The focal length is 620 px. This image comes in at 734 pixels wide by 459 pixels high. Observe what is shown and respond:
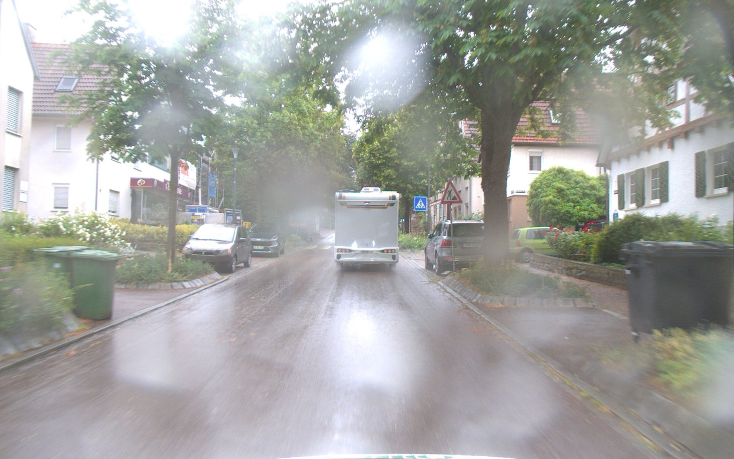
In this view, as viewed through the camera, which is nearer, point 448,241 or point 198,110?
point 198,110

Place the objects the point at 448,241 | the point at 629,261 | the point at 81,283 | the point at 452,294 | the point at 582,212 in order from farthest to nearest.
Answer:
the point at 582,212
the point at 448,241
the point at 452,294
the point at 81,283
the point at 629,261

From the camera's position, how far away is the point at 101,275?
9803 millimetres

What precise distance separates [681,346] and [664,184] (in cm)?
1591

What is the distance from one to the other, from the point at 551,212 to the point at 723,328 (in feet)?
72.8

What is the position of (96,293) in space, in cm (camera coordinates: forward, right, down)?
(984, -441, 102)

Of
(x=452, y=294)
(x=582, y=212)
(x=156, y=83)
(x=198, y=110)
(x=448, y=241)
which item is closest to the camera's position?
(x=452, y=294)

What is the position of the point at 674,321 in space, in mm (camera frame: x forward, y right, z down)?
(7468, 3642, 1098)

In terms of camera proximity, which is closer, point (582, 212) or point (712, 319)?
point (712, 319)

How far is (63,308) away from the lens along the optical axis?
860cm

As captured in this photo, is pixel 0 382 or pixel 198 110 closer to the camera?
pixel 0 382

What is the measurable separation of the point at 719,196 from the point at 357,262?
11.2m

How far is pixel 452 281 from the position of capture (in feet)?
54.5

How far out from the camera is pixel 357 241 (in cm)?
2097

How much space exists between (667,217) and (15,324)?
622 inches

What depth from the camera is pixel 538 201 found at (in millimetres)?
29260

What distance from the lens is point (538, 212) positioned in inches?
1162

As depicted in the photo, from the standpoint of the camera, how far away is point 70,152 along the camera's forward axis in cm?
2937

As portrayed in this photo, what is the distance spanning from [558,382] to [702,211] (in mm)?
14894

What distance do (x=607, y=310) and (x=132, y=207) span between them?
28.6 m

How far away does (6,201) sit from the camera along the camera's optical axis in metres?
22.5

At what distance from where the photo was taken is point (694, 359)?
5.67 m

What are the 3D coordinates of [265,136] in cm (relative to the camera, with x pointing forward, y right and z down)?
(3210, -562, -441)
